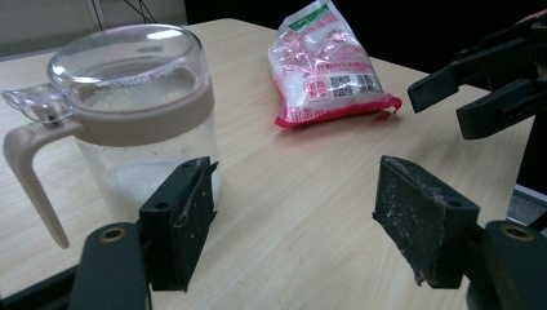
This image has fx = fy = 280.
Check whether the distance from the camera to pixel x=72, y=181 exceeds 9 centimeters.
Yes
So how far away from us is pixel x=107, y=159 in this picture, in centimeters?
Roughly 14.2 centimeters from the viewpoint.
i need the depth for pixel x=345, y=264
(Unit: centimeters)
17.7 centimeters.
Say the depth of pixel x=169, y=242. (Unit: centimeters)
That's 6.6 centimeters.
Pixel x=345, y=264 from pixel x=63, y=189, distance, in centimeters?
Looks like 21.5 centimeters.
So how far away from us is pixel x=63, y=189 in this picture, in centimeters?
Pixel x=63, y=189 sits about 21.4 centimeters away.
